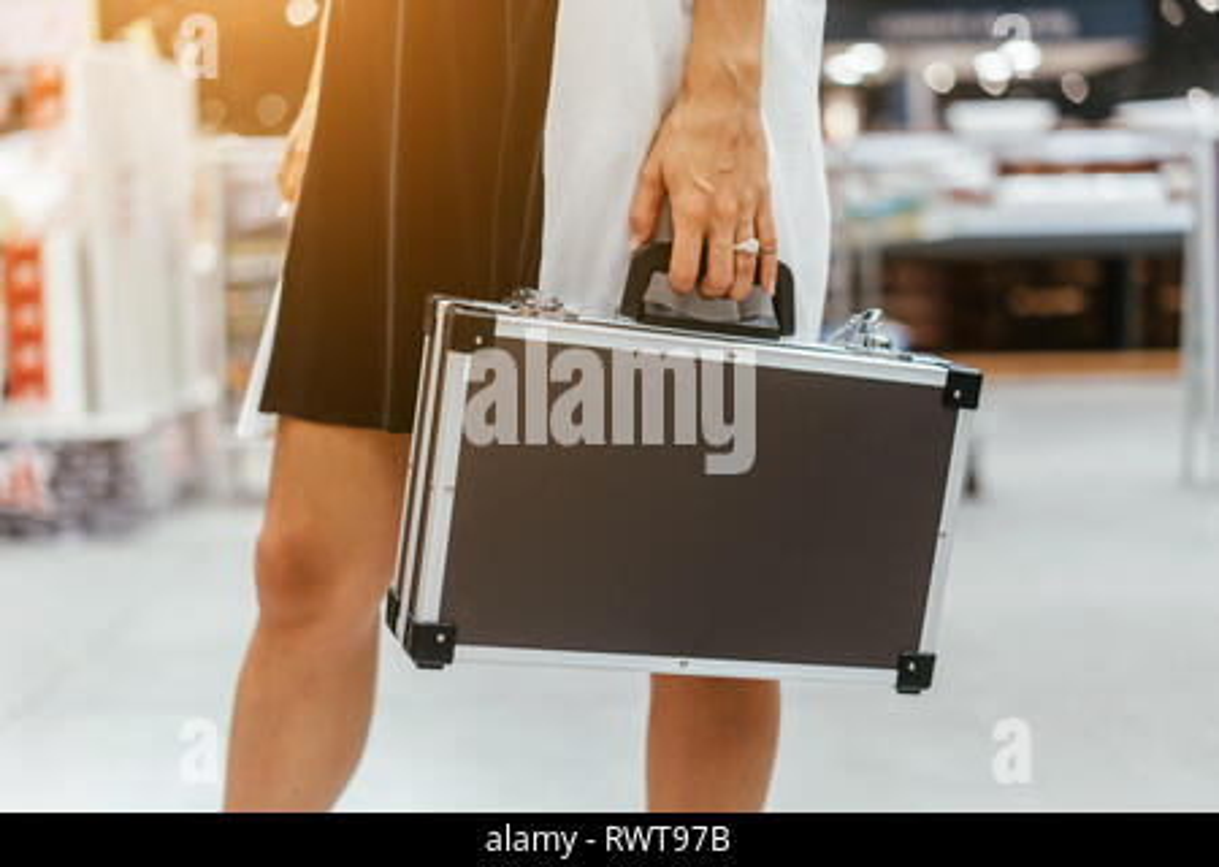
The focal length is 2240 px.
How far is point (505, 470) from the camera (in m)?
1.74
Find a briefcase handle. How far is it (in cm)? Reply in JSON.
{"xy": [732, 329], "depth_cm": 177.0}
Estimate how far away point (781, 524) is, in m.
1.80
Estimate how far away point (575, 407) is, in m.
1.74
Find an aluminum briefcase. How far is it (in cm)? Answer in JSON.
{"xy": [675, 491], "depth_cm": 178.3}
